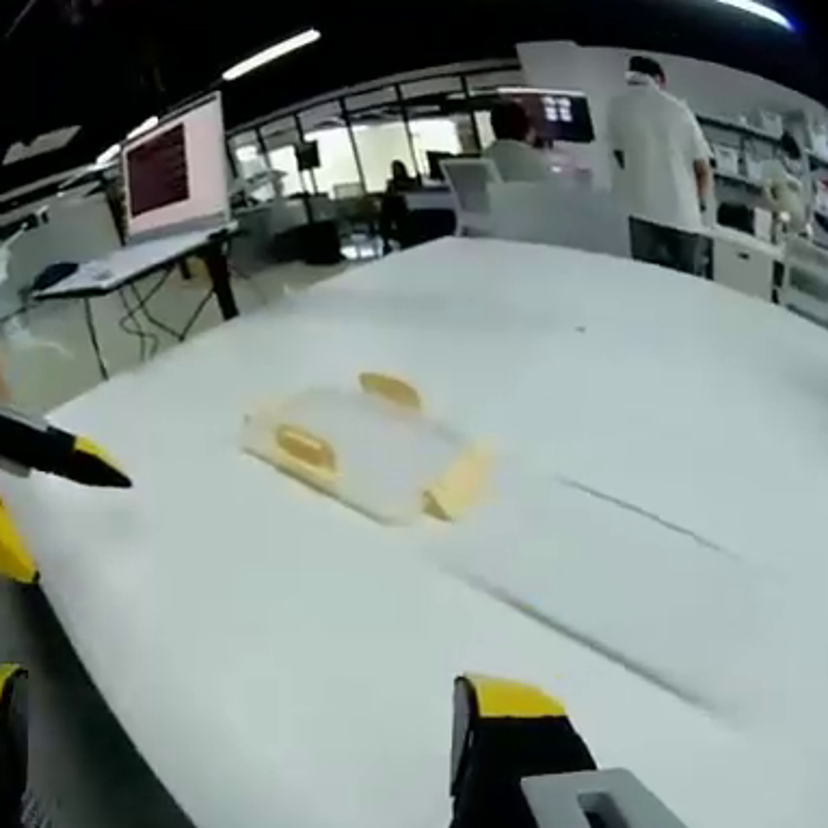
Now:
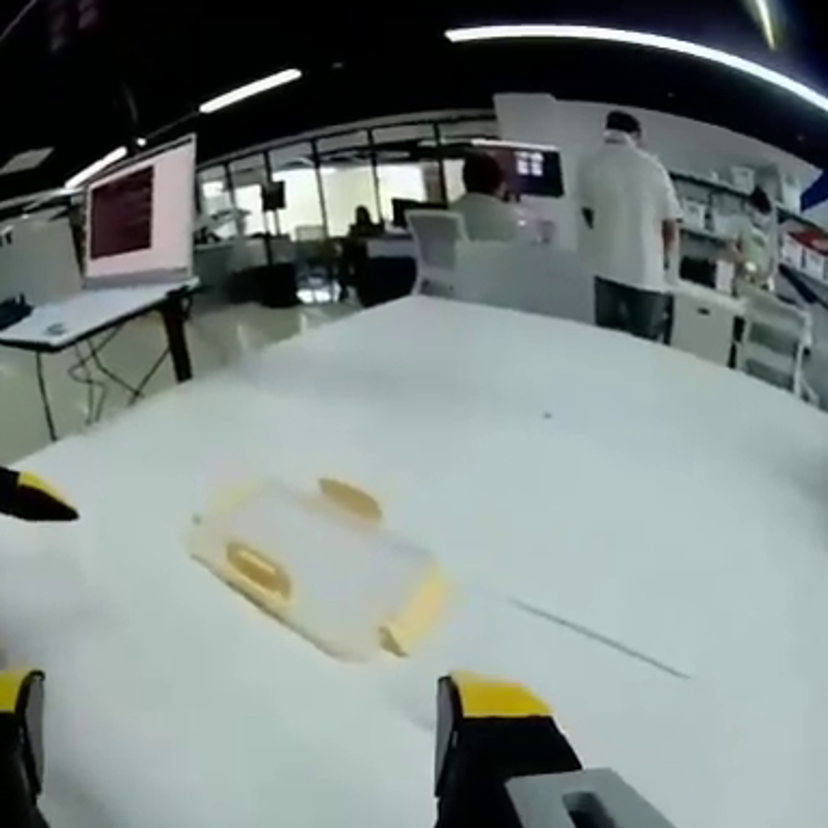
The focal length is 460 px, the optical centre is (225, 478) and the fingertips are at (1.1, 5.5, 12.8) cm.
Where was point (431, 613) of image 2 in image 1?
[476, 484]
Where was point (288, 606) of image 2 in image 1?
[334, 479]
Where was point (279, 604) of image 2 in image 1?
[326, 478]
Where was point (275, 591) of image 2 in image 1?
[322, 466]
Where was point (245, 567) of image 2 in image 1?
[292, 447]
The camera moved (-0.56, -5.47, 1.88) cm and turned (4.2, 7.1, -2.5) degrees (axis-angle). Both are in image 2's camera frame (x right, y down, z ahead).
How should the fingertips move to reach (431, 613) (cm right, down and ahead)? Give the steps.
Match in image 1: (476, 484)
Lens distortion: too large to triangulate
Estimated depth ≈ 25.9 cm
Right of the camera ≈ 12.9 cm
Down from the camera ≈ 8.4 cm
From the fingertips = (right, down, depth) - fingertips = (12.9, 8.4, 25.9) - (1.1, 5.5, 12.8) = (11.8, 2.9, 13.1) cm
If I closed now, would that point be between the fingertips? no
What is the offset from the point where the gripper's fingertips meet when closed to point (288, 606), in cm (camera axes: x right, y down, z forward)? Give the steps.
Match in image 1: (334, 479)
Lens distortion: small
With the camera's turn undone = (334, 479) rotated by (-4.2, -7.1, 2.5) degrees = (275, 516)
Parallax in y = 516 - 606 = -90 px
Pixels from centre = 516 - 478 = 38 px
Depth = (focal length · move down - pixels from centre · move ahead) / parallax = (460 · (-5.47) - 38 · 1.88) / (-90) = (-2516.2 - 71.44) / (-90) = -2587.64 / (-90) = 28.8 cm
Right of the camera ≈ 4.1 cm
Down from the camera ≈ 8.3 cm
From the fingertips = (right, down, depth) - fingertips = (4.1, 8.3, 28.8) - (1.1, 5.5, 12.8) = (3.0, 2.8, 16.0) cm
If I closed now, would that point be between the fingertips? no
